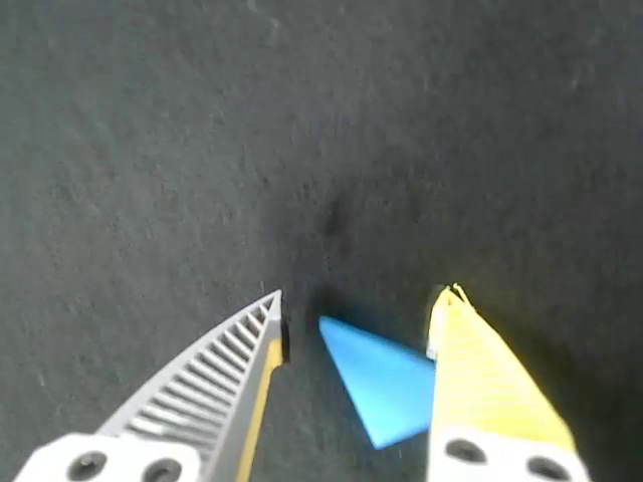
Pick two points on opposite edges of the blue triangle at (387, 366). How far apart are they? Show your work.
True span ≈ 2.0 cm
Edges: (345, 386), (417, 353)
Span in pixels = √((417 − 345)² + (386 − 353)²) = 79 px
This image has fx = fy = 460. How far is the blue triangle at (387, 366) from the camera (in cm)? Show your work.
Depth = focal length × true span / span in pixels = 460 × 2.0 / 79 = 11.6 cm
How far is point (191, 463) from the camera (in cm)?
7.0
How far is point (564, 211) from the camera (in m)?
0.109
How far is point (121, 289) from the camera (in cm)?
13.4
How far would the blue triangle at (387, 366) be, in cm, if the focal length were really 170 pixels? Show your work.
Depth = focal length × true span / span in pixels = 170 × 2.0 / 79 = 4.3 cm
